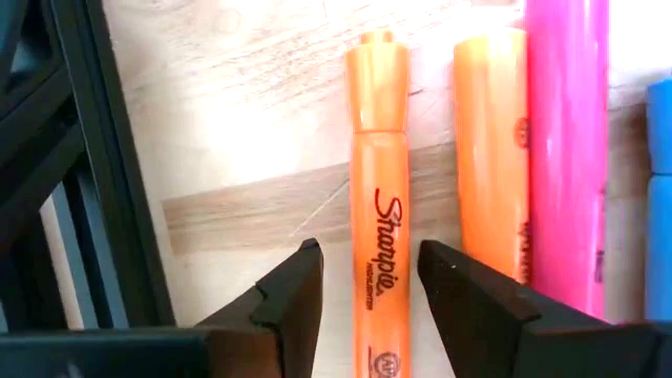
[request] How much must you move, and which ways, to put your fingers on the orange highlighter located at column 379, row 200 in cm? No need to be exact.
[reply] 0 right, 2 up and 1 back
